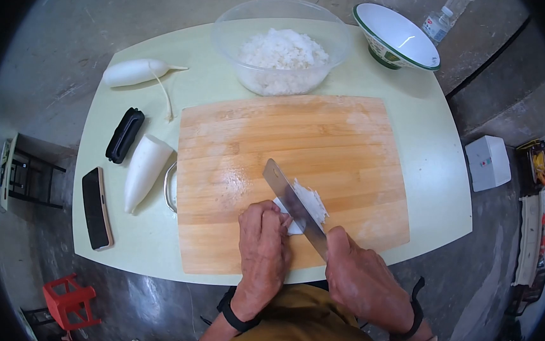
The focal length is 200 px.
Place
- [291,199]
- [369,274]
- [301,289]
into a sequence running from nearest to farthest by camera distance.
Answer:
[369,274] → [291,199] → [301,289]

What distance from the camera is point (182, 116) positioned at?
0.310 metres

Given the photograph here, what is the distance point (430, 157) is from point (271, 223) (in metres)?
0.362

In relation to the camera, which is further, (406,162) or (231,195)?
(406,162)

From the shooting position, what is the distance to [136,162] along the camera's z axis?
251 mm

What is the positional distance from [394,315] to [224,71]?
18.26 inches

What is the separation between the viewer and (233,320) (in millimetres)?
211

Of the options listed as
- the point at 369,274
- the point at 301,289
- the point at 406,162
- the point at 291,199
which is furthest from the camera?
the point at 301,289

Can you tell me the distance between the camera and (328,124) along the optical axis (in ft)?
1.008

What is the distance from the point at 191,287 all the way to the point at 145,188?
0.888 metres

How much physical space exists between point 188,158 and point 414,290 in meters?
0.390

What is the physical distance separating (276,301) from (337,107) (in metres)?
0.382

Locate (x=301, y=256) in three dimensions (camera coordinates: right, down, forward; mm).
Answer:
(41, 122, 258)

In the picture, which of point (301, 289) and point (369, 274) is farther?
point (301, 289)

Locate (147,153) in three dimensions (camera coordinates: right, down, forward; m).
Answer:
(-0.191, -0.026, 0.255)

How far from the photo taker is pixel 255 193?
0.278 m

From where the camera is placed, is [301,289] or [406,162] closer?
[406,162]

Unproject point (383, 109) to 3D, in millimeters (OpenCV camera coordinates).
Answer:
(212, -118, 318)

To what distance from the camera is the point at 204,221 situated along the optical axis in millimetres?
269

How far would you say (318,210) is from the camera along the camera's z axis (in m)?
0.266

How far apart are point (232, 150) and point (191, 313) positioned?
1062 millimetres

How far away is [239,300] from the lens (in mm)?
221

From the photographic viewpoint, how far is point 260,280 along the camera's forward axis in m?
0.209
